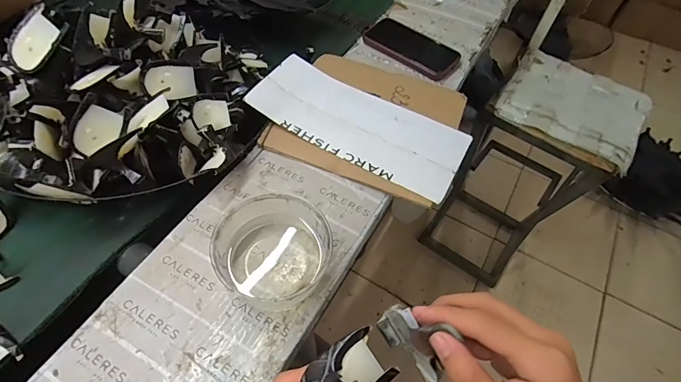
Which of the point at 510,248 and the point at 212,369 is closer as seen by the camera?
the point at 212,369

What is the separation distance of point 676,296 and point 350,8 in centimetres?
147.6

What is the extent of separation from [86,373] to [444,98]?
0.556 metres

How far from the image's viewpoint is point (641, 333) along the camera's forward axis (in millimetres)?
1240

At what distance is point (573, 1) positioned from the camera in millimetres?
2081

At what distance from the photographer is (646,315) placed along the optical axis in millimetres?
1272

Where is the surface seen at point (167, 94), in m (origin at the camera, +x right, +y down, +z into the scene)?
(-0.207, -0.116, 0.449)

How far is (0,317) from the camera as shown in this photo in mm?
395

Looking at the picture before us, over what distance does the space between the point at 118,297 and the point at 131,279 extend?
21 millimetres

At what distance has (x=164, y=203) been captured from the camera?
48.9 cm

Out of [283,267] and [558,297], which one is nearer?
[283,267]

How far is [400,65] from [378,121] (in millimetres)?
156

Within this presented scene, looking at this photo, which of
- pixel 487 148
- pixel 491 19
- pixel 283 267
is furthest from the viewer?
pixel 487 148

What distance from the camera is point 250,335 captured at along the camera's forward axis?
0.383 meters

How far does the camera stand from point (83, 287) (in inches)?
16.62

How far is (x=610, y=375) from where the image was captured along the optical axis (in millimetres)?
1157

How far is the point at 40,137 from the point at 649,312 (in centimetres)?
170.1

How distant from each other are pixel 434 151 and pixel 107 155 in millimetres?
395

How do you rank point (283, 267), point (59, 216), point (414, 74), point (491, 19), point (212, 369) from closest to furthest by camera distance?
point (212, 369) → point (283, 267) → point (59, 216) → point (414, 74) → point (491, 19)

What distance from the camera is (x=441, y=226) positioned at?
1.404 metres

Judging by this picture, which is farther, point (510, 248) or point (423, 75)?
point (510, 248)

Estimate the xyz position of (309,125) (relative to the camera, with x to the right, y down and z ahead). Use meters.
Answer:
(-0.043, -0.091, 0.529)

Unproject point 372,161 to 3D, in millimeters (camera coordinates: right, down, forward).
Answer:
(42, -40, 501)
